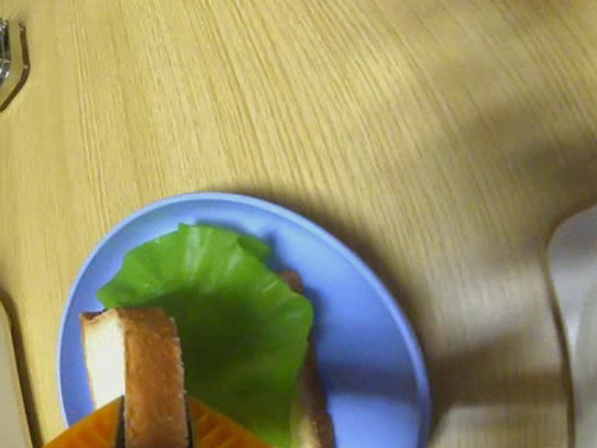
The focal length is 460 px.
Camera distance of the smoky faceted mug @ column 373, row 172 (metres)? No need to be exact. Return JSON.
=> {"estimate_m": null}
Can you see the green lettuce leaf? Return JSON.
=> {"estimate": true}
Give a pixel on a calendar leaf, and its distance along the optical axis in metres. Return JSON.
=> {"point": null, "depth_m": null}
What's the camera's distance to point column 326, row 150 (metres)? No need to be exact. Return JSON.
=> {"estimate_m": 0.20}
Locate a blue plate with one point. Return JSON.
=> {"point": [381, 327]}
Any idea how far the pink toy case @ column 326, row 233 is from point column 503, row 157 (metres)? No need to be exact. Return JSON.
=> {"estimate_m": null}
